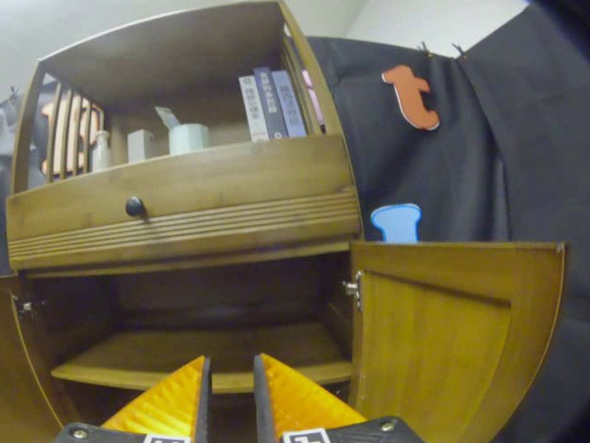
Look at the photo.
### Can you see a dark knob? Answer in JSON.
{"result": true}

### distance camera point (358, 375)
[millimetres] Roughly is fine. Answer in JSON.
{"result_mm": 357}

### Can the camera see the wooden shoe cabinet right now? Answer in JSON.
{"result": true}

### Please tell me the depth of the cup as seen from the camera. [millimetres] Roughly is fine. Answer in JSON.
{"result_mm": 484}

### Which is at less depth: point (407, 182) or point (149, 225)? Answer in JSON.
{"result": "point (149, 225)"}

